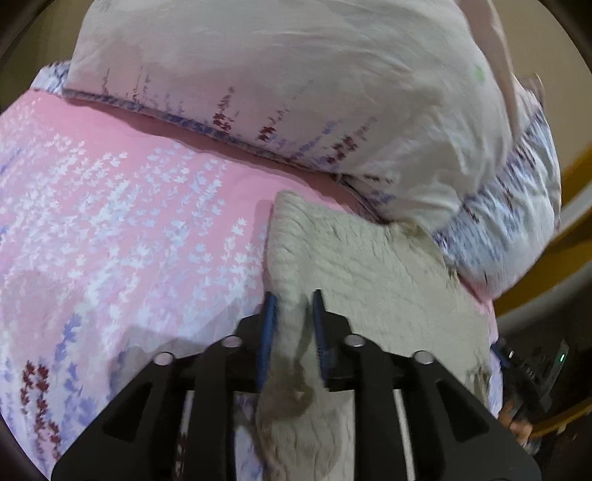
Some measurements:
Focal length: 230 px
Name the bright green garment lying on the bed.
The garment is gray-tan, not bright green.

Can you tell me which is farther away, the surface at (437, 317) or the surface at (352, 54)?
surface at (437, 317)

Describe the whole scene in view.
A gray-tan piece of clothing lies on a bed covered with a pink, white and purple floral sheet, with pillows in matching floral fabric behind it. Two black gripper fingers reach in from the bottom of the view. At the right edge, part of another dark device is visible.

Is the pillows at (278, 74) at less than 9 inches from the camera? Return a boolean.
True

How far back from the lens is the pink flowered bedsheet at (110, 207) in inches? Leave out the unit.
4.4

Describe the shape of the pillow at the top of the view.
It is a plump, puffy cushion shape with rounded edges.

